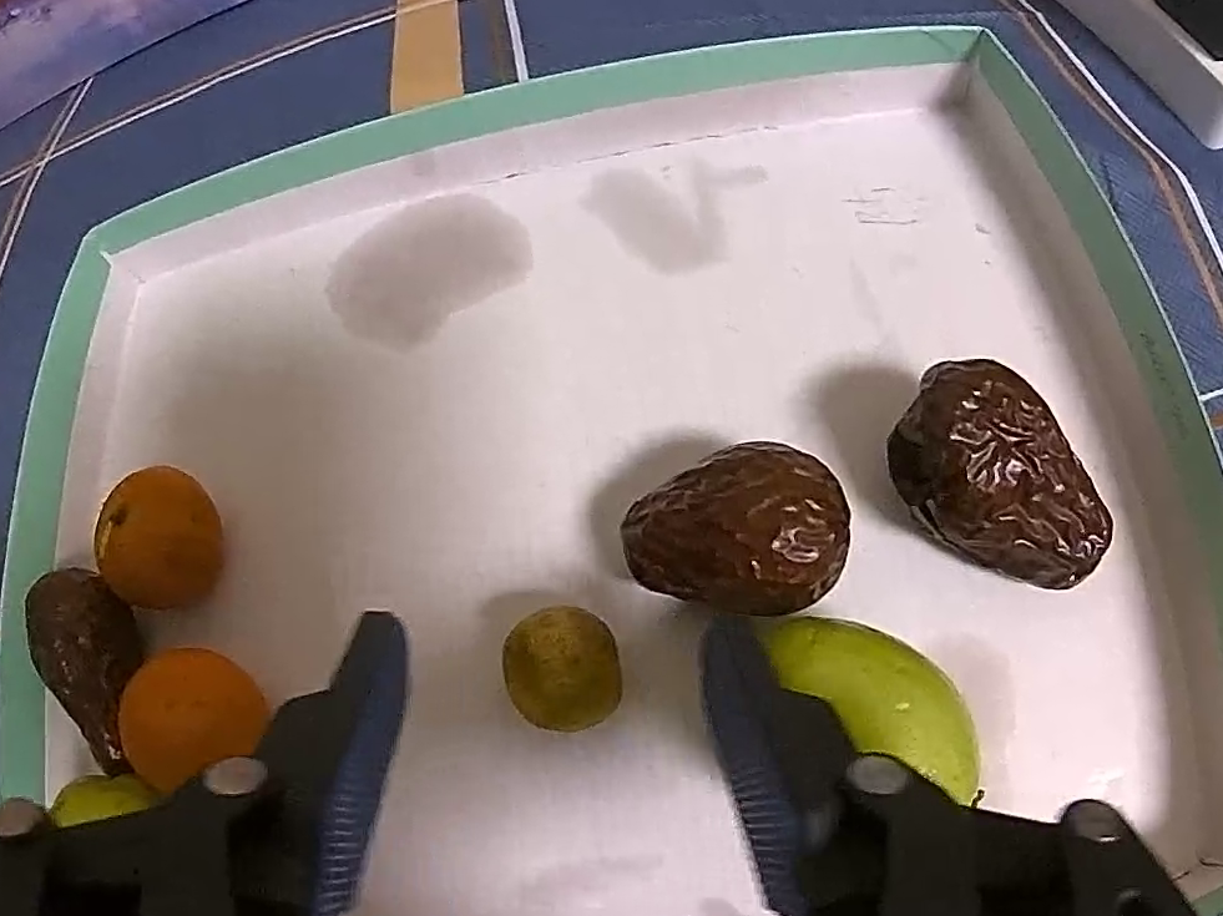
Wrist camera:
Trimming the picture from its right side, which would disappear sooner: the small olive-brown round fruit at (562, 661) or the large green fruit at (895, 701)?
the large green fruit
Scanning the picture left to right like English text, which would you reach first, the small olive-brown round fruit at (562, 661) or the large green fruit at (895, 701)?
the small olive-brown round fruit
